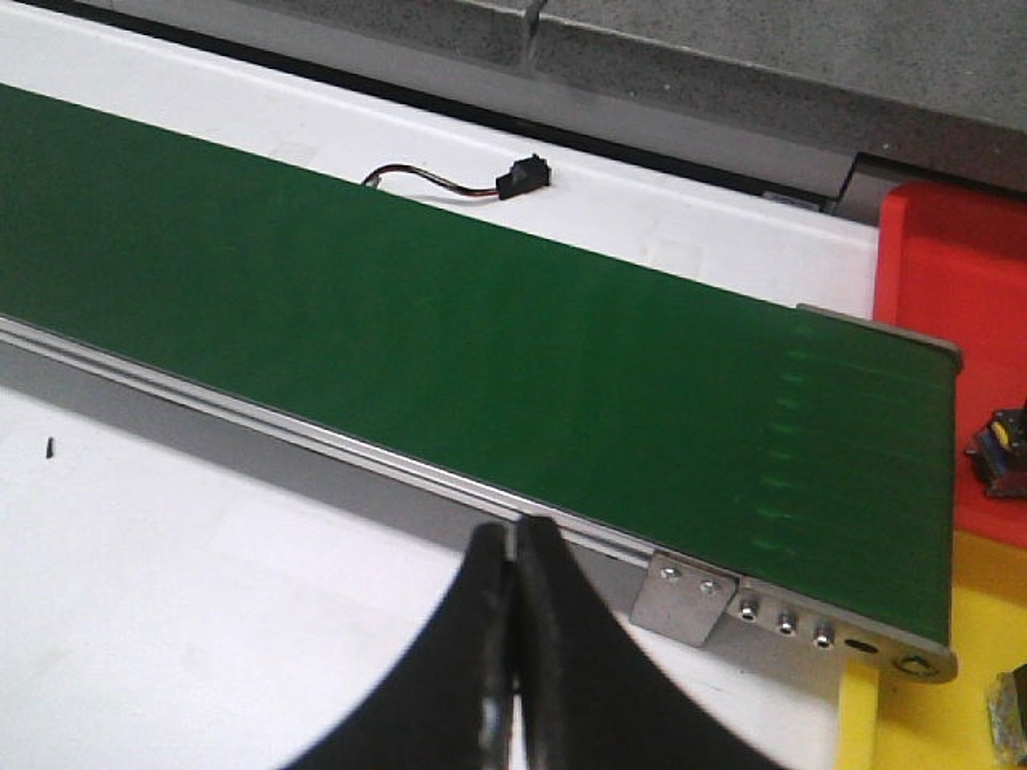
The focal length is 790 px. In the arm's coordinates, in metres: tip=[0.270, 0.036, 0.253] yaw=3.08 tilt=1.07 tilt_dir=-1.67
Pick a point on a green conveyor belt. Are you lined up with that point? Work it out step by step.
Green conveyor belt: pixel (482, 347)
Spot straight below the gripper: below the image
Error right in the image ≈ -0.009 m
Error up in the image ≈ 0.195 m
Image right, in the arm's axes = (cos(yaw), sin(yaw)) = (cos(3.08), sin(3.08)) = (-0.998, 0.062)
Image up, in the arm's axes = (-sin(yaw), cos(yaw)) = (-0.062, -0.998)
Move = error right × image right + error up × image up = -0.009 × (-0.998, 0.062) + 0.195 × (-0.062, -0.998) = (-0.003, -0.195) m
Goal = tip + move = (0.270, 0.036) + (-0.003, -0.195) = (0.267, -0.159) m
Length of the move = √((-0.003)² + (-0.195)²) = 0.195 m
Lined up (within 0.02 m)? 0.195 ≥ 0.02, so no
